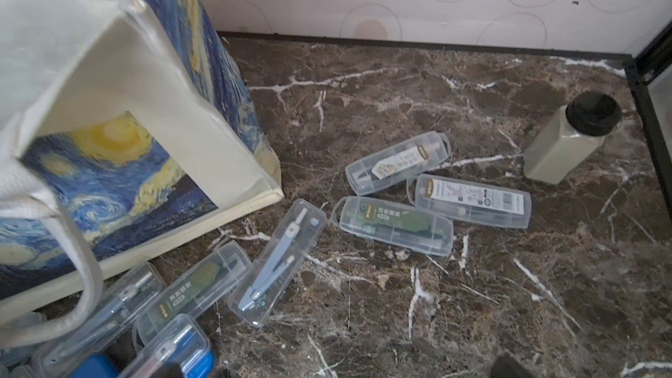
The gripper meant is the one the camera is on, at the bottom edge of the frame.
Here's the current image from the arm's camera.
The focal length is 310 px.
Do you know how far the fingertips are from the bottle at column 580, row 124 (cm)? Leave out the unit.

33.0

Please report the left/right offset of the case at column 253, row 300 from the gripper. [cm]

9.1 to the left

What distance along the pointing axis separates the jaws from the case at column 253, row 300 (cm)? Leave out the unit.

18.9

